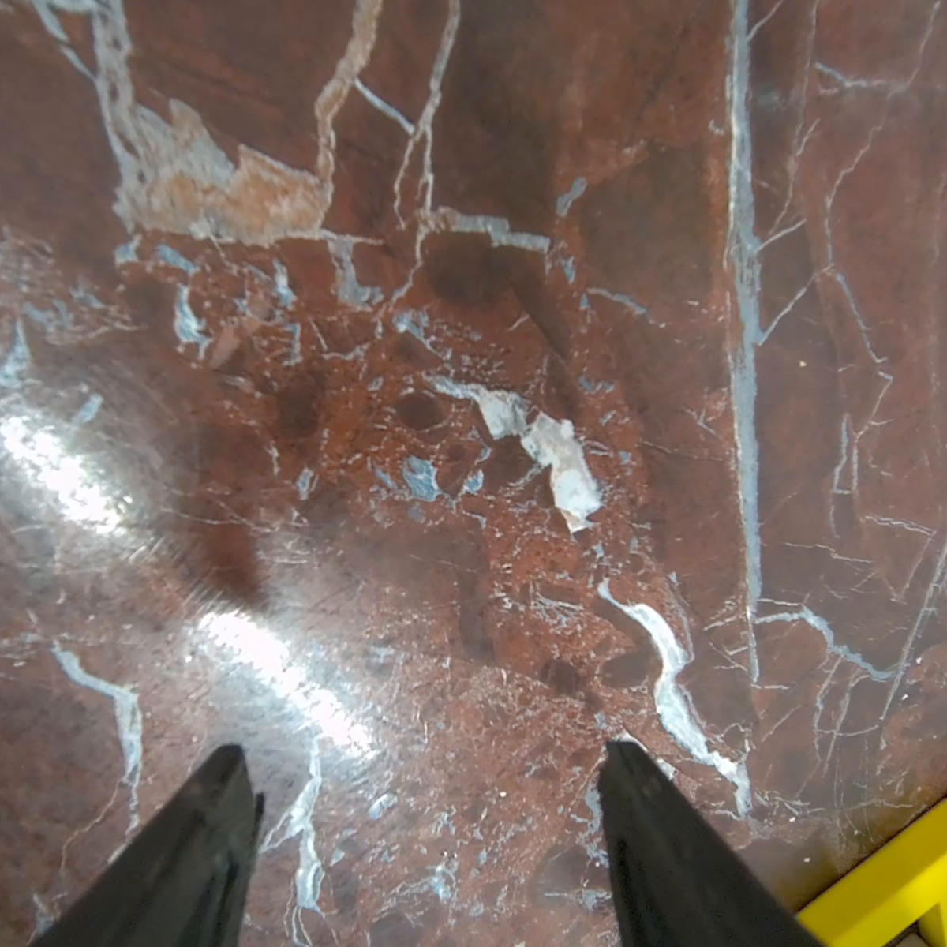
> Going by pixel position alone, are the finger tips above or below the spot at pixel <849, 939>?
In the frame, the finger tips are above the spot at pixel <849, 939>.
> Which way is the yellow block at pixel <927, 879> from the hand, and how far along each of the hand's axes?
I'd say 21.2 centimeters right, 15.8 centimeters down and 6.4 centimeters forward.
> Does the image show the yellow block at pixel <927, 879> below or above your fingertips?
In the image, the yellow block at pixel <927, 879> is below the fingertips.
